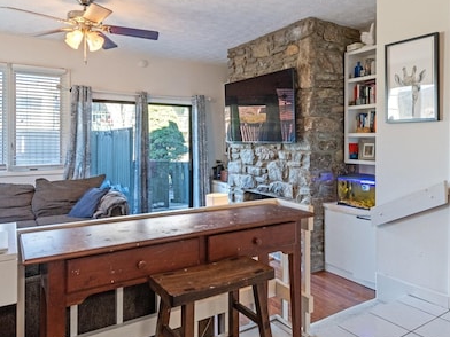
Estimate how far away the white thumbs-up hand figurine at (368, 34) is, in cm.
372.5
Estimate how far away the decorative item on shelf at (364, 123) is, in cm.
390.4
